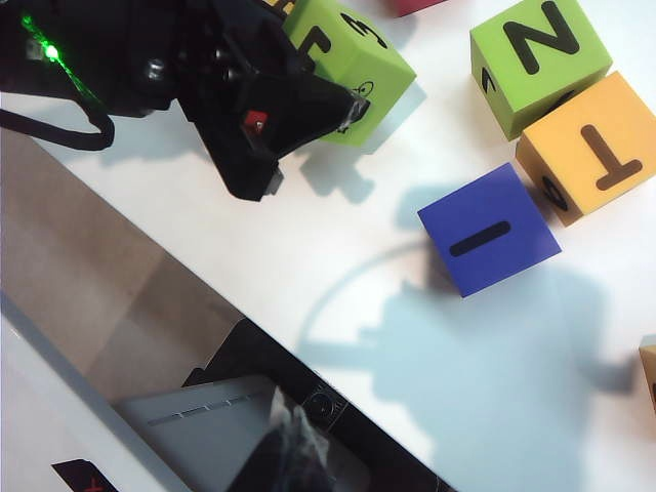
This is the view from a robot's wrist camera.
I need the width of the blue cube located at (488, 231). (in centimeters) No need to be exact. 5 cm.
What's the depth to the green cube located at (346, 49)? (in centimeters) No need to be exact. 21 cm.
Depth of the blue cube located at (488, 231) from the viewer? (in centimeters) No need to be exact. 23 cm.
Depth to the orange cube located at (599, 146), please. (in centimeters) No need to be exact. 22 cm.
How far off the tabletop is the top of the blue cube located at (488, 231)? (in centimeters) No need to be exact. 5 cm.
